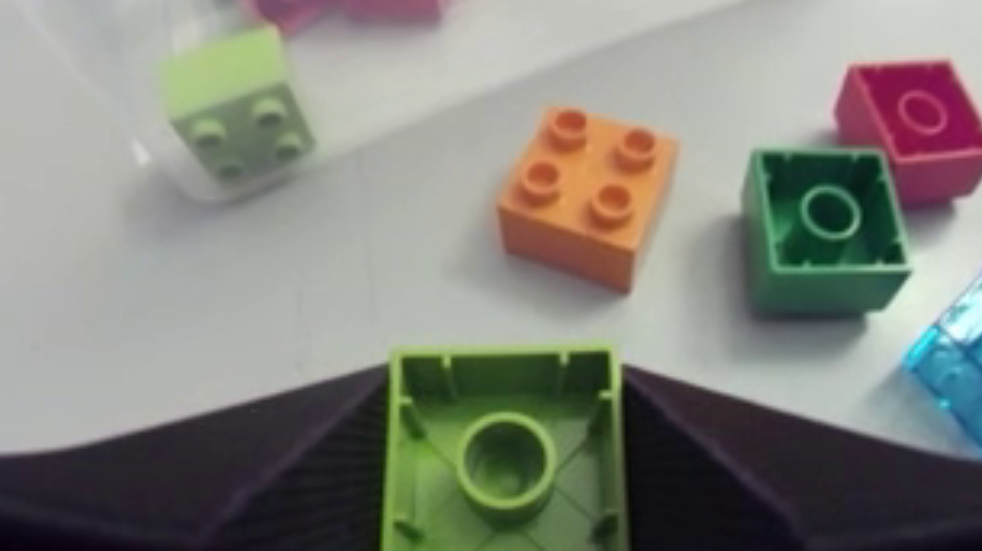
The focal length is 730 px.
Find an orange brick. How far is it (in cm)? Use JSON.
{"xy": [587, 182], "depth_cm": 15.7}
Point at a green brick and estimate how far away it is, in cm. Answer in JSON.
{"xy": [503, 433], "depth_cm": 9.2}
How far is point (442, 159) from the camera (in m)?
0.188
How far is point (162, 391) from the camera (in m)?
0.155
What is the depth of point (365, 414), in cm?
8.2
